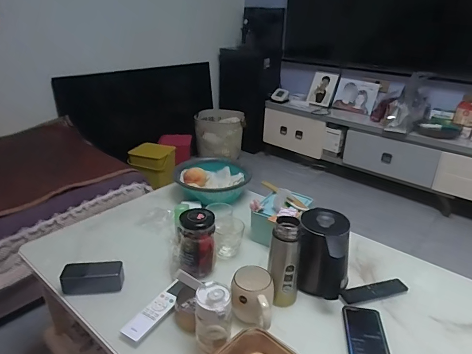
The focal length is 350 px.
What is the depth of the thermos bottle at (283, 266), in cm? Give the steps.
Endpoints: (286, 215), (280, 306)
Real size ≈ 19.7 cm
Apparent size = √((286 − 280)² + (306 − 215)²) = 91 px
Distance = focal length × real size ÷ apparent size = 350 × 19.7 ÷ 91 = 75.8 cm
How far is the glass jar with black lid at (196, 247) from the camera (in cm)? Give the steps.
Endpoints: (198, 208), (197, 279)
Real size ≈ 17.2 cm
Apparent size = √((198 − 197)² + (279 − 208)²) = 71 px
Distance = focal length × real size ÷ apparent size = 350 × 17.2 ÷ 71 = 84.8 cm
